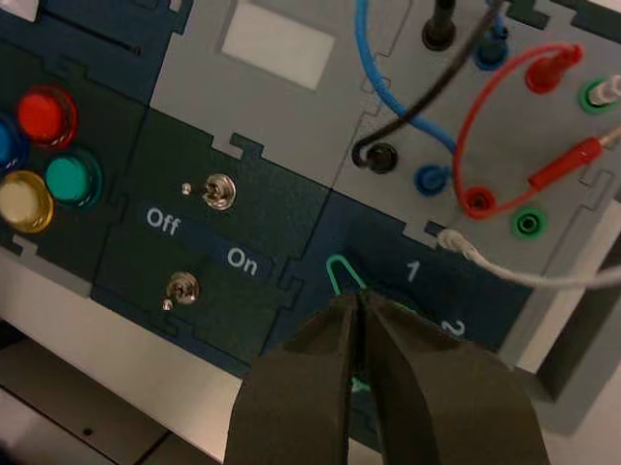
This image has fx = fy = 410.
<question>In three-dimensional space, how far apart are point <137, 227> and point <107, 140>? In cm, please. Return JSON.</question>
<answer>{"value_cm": 4.6}</answer>
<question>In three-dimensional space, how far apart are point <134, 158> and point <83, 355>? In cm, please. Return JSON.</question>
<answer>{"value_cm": 21.5}</answer>
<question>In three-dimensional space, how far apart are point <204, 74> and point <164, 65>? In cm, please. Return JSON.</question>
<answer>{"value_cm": 2.1}</answer>
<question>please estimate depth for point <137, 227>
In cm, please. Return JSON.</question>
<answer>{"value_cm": 21.6}</answer>
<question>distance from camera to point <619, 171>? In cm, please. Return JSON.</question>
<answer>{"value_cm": 16.0}</answer>
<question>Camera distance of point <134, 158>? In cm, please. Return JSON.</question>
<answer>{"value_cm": 21.1}</answer>
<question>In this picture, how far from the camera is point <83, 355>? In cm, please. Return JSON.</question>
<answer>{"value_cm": 34.5}</answer>
